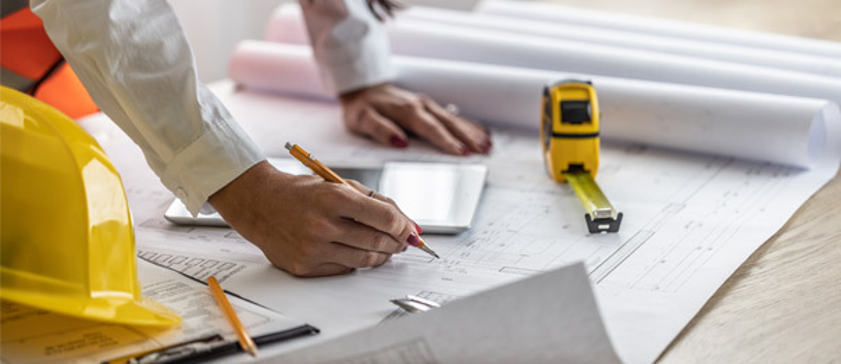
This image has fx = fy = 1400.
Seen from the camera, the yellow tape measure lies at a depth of 101.7 cm.
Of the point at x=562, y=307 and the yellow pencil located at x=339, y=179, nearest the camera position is the point at x=562, y=307.
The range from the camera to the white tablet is 101.1 cm.
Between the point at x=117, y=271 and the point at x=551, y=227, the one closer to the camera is the point at x=117, y=271.
